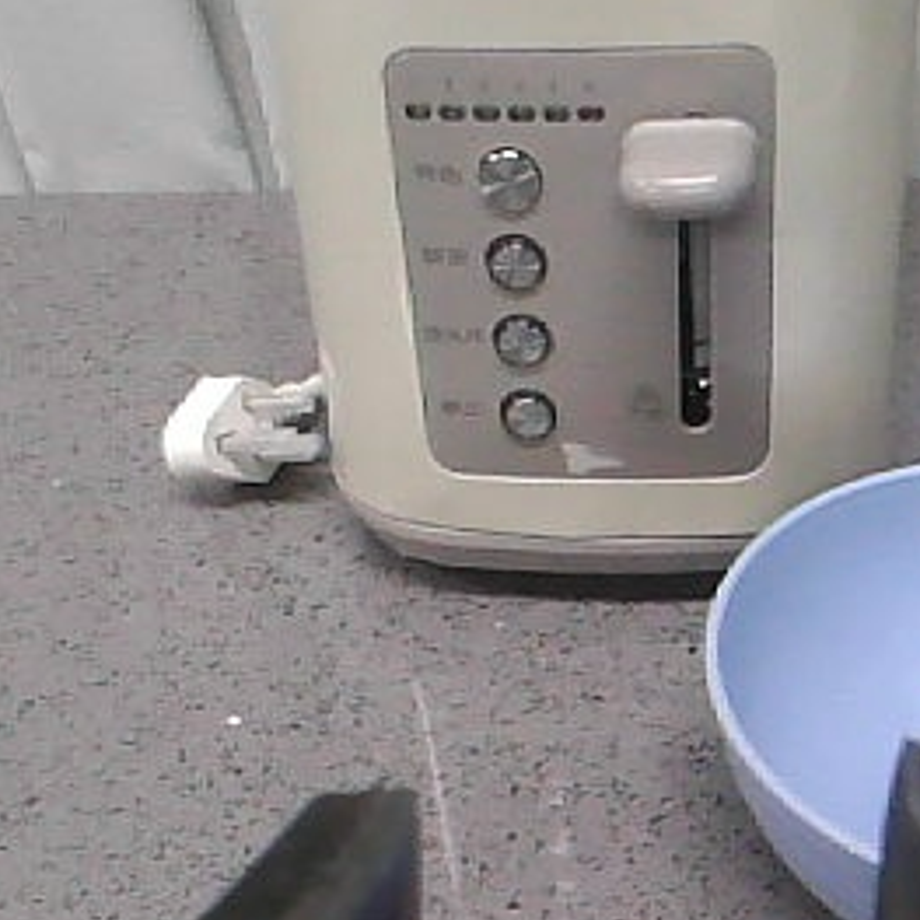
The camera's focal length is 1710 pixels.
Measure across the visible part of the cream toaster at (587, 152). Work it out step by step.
Real size ≈ 13.8 cm
Endpoints: (285, 152), (904, 152)
Size in the image = 904 − 285 = 619 px
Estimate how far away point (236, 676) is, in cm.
42.7
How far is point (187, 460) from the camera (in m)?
0.468
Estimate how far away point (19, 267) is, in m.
0.606
